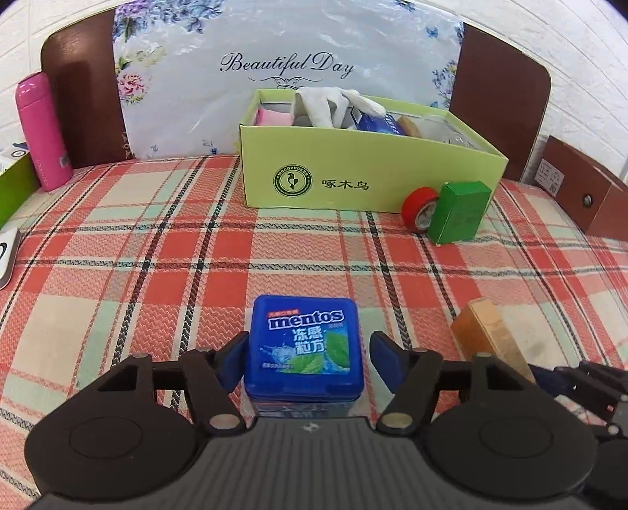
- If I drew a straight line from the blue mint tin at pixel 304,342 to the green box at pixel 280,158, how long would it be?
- About 18.4 cm.
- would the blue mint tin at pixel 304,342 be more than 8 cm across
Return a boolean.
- False
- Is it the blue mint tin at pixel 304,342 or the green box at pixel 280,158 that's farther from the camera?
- The green box.
